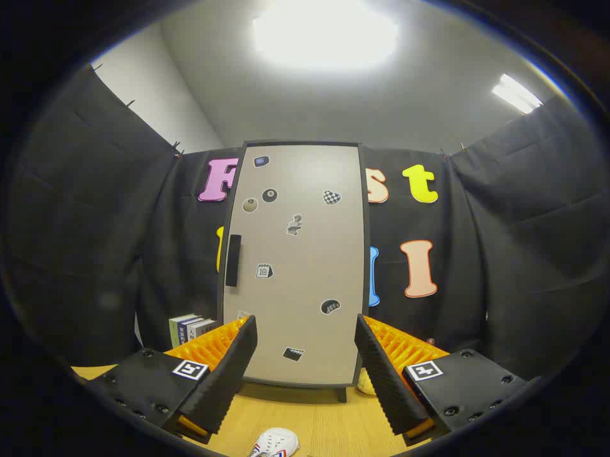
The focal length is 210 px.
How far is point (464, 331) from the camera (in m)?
0.69
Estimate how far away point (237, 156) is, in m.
1.08
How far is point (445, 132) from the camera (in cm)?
173.3
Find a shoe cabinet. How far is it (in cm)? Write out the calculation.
Pixel: (298, 263)
Endpoints: (223, 266), (365, 272)
Size in the image = sqrt((365 - 223)^2 + (272 - 266)^2) = 142 px
Actual size: about 35.5 cm
Distance from the camera = focal length * actual size / size in the image = 210 * 35.5 / 142 = 52.5 cm
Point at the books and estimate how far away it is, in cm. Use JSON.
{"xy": [191, 327], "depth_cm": 55.4}
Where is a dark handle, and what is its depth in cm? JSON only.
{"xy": [232, 260], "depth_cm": 49.6}
